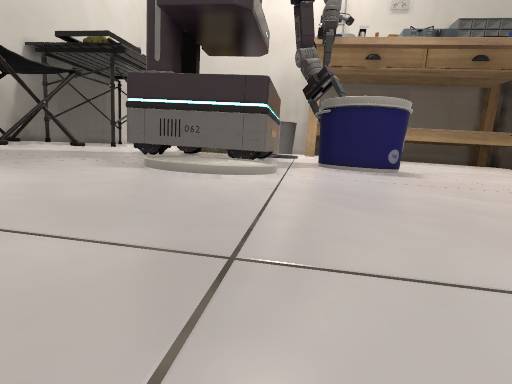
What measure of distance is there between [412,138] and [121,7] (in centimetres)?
232.8

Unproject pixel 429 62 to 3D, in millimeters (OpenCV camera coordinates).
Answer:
(1165, -869, 1910)

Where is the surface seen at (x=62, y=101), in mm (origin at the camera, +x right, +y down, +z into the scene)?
(-1144, -535, 1682)

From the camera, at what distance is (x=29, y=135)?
1500 millimetres

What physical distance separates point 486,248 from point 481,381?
0.12 metres

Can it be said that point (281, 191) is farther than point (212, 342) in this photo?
Yes

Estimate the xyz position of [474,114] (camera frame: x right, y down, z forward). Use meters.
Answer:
(1.846, -0.655, 2.405)

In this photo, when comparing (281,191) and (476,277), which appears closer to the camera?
(476,277)

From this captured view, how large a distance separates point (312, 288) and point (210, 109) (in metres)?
0.78

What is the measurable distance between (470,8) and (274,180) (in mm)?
2938

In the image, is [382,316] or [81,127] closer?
[382,316]

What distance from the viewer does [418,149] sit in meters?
2.52

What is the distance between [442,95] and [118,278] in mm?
2970

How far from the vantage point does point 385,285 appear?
4.08 inches

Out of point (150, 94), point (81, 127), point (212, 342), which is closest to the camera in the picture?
point (212, 342)

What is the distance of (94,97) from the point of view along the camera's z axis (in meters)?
1.80

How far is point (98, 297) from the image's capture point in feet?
0.28

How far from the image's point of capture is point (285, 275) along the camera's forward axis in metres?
0.11

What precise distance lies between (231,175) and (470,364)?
39.5cm

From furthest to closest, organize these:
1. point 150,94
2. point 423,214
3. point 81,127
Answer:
point 81,127, point 150,94, point 423,214

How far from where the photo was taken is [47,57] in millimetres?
1562

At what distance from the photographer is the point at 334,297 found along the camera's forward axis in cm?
9.3

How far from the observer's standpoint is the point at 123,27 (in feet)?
7.07
